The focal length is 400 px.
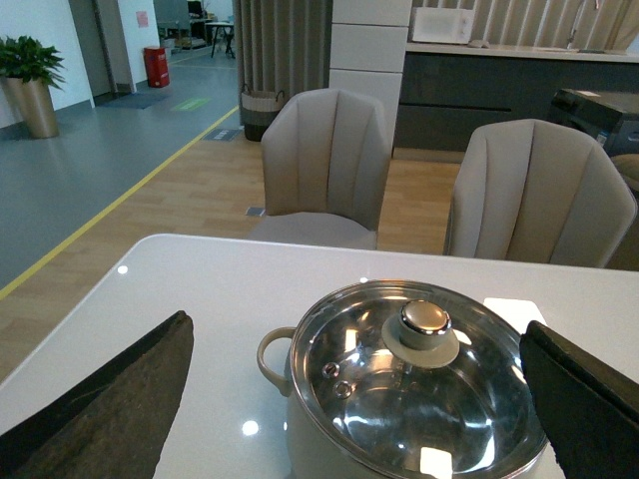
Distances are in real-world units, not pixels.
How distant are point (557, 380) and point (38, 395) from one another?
59.7cm

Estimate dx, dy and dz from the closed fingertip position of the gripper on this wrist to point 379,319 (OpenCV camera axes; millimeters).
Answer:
(58, 60, 334)

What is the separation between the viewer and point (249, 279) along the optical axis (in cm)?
72.2

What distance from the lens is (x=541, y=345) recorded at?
0.301ft

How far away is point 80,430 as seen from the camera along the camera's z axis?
62 mm

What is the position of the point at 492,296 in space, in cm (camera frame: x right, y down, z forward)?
(31.1, 9.2, 71.0)

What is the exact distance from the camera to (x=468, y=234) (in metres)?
1.130

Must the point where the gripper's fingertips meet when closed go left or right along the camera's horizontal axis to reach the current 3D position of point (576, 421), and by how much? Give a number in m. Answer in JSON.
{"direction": "right", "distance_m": 0.044}

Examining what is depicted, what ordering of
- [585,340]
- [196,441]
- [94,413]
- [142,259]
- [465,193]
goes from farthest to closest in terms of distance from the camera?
[465,193], [142,259], [585,340], [196,441], [94,413]

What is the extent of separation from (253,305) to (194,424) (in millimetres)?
231

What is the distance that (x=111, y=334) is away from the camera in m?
0.590

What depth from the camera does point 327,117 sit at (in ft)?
4.818

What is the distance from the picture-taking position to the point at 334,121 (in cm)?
147.0

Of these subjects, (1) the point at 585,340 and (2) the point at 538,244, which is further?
(2) the point at 538,244

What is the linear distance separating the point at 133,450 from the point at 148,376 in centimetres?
1.4

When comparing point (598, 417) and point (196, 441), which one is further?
point (196, 441)

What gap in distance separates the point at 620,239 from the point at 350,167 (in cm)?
86.1

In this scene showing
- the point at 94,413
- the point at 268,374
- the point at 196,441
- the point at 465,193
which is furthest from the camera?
the point at 465,193

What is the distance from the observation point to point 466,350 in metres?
0.402

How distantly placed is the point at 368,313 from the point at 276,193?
1167mm

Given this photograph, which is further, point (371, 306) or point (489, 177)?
point (489, 177)

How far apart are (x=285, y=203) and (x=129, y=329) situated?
103.9cm

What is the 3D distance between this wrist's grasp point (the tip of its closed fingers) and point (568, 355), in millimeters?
48

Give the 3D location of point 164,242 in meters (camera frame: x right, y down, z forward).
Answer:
(-0.315, -0.005, 0.812)

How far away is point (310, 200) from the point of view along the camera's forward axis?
1612 millimetres

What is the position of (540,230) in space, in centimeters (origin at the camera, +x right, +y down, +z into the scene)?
(65.6, -4.6, 116.9)

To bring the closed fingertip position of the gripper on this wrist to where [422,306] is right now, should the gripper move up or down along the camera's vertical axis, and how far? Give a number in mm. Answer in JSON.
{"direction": "down", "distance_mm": 33}
